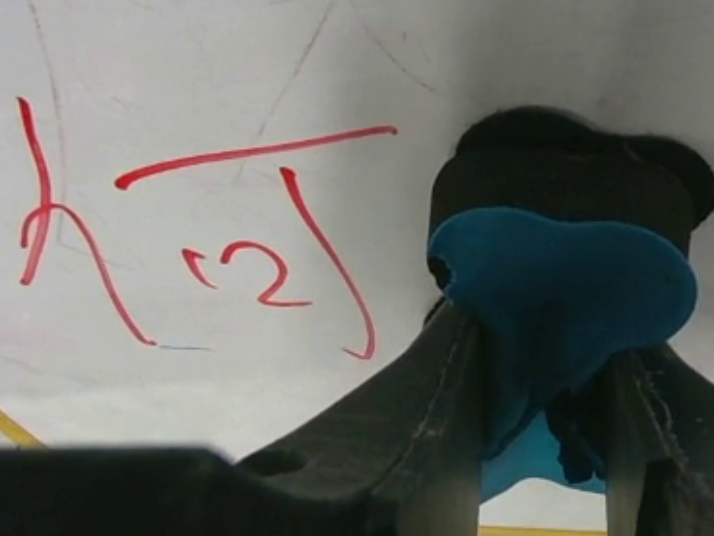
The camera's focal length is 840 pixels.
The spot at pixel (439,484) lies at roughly 8.7 centimeters from the camera.
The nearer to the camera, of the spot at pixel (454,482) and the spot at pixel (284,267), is the spot at pixel (454,482).
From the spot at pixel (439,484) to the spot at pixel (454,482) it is 1.3 centimeters.
